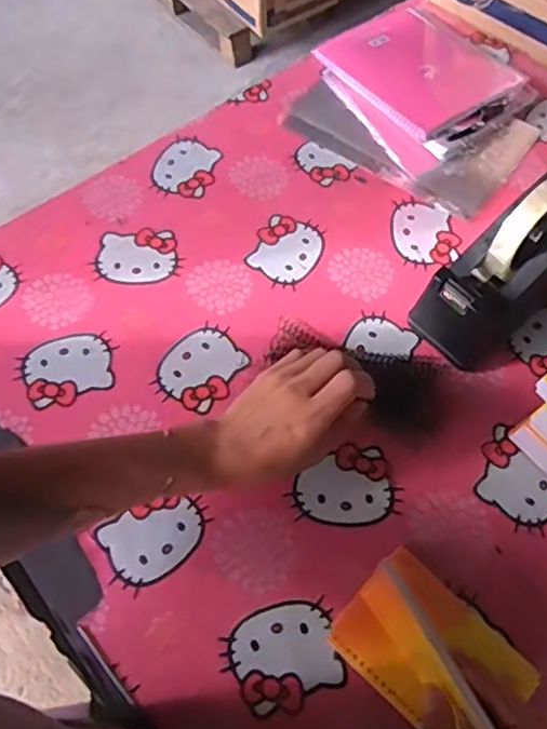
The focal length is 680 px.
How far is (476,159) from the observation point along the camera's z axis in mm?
794

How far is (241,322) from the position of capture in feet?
2.183

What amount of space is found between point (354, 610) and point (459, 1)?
2.549ft

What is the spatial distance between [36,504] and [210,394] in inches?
8.50

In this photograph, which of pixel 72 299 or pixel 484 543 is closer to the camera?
pixel 484 543

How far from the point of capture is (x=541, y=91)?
0.822 m

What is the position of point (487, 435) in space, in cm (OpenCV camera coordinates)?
(19.1, 6.3, 59.9)

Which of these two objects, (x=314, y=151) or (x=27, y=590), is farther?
(x=314, y=151)

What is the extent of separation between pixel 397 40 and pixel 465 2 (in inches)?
4.01

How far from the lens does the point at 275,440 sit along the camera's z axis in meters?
0.498

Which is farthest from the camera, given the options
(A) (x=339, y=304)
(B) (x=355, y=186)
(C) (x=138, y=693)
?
(B) (x=355, y=186)

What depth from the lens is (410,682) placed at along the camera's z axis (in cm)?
45.5

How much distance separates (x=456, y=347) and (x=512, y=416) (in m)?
0.080

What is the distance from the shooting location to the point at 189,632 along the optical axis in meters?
0.534

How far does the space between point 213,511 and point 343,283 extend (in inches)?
10.23

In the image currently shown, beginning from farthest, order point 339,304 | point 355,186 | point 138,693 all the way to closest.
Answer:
point 355,186
point 339,304
point 138,693

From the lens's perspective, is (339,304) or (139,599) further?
(339,304)

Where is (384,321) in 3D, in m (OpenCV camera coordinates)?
(0.110, -0.043, 0.660)

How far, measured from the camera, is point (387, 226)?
2.348 ft

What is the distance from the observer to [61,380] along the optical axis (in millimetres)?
642

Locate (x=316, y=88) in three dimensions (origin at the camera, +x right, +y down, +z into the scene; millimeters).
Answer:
(53, -343, 820)

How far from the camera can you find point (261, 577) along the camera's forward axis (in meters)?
0.552

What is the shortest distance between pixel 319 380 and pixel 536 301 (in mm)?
271
